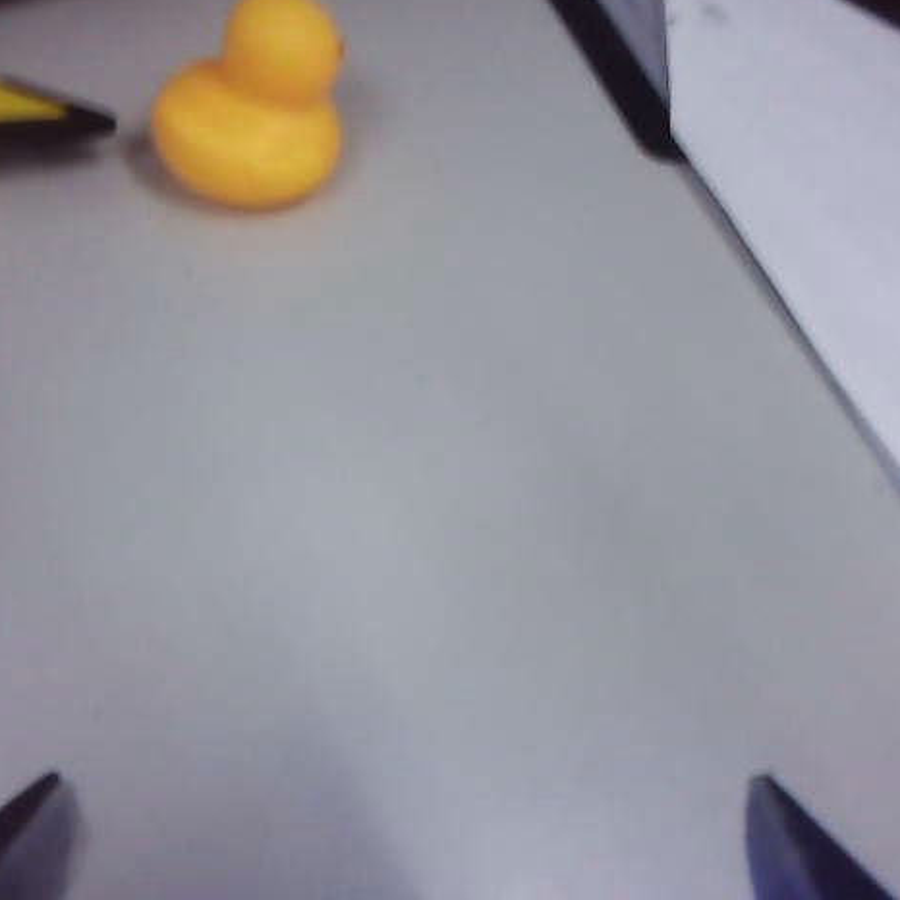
**Where does the yellow rubber duck at (248, 105) sit laterally compared with the fingertips, in m? No need to be exact.**
left by 0.05 m

**Along the gripper's forward direction, how far do the fingertips have left to the yellow rubber duck at (248, 105), in m? No need to be exact.**
0.16 m

**State the up/down offset of the yellow rubber duck at (248, 105) from the gripper's pointing line in the gripper frame. Report lengths in m. No need to be exact.**
up by 0.05 m

